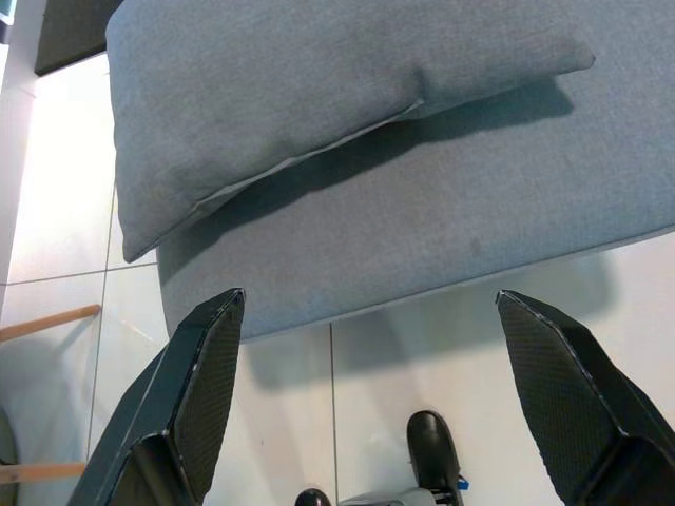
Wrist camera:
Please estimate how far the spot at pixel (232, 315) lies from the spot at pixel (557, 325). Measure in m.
0.071
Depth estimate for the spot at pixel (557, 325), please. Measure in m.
0.089
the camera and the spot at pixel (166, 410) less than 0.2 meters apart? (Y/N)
Y
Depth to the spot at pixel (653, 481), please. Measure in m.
0.067
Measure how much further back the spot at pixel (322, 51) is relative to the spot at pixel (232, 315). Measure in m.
0.210
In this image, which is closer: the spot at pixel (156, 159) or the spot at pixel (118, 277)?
spot at pixel (156, 159)
